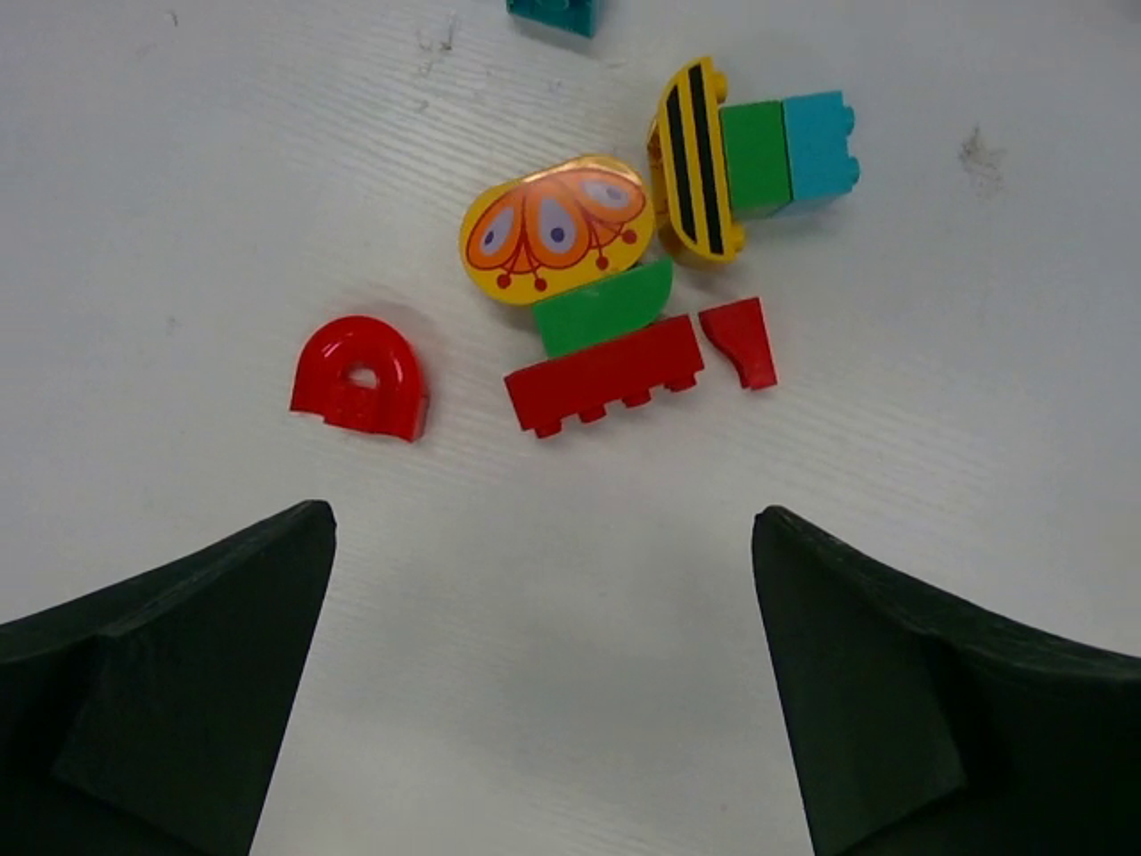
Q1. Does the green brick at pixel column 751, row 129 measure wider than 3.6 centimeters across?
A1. No.

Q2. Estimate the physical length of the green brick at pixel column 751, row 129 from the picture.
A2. 3.4 centimeters.

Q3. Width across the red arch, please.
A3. 4.7 centimeters.

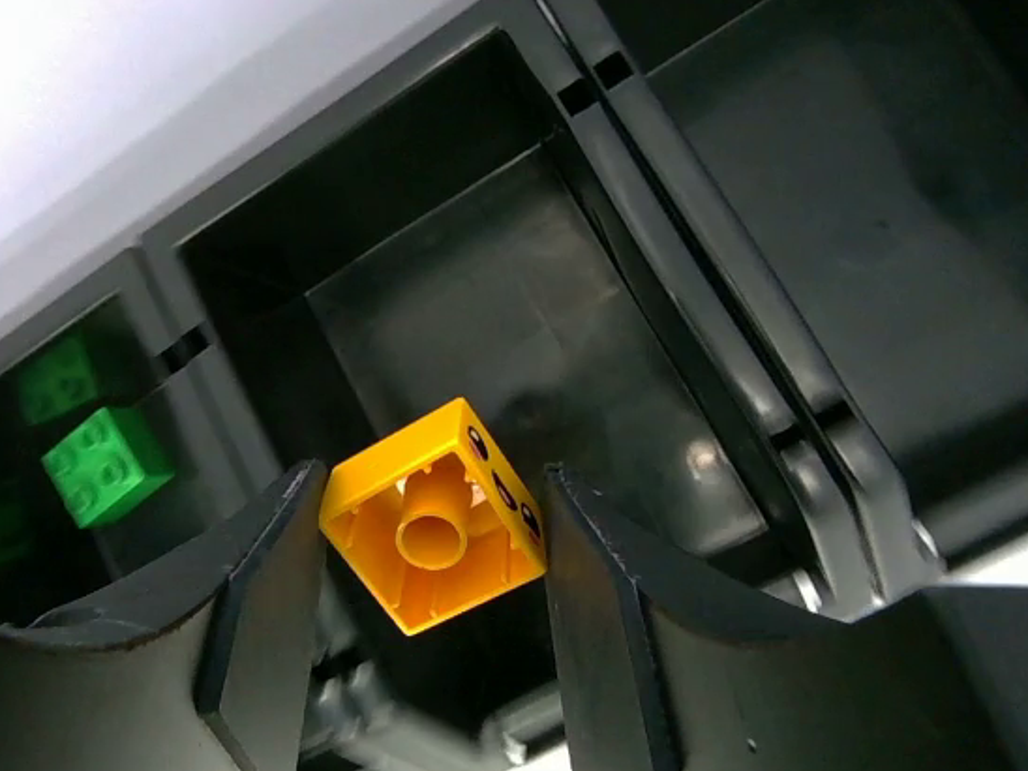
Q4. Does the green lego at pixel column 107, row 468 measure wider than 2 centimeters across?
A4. Yes.

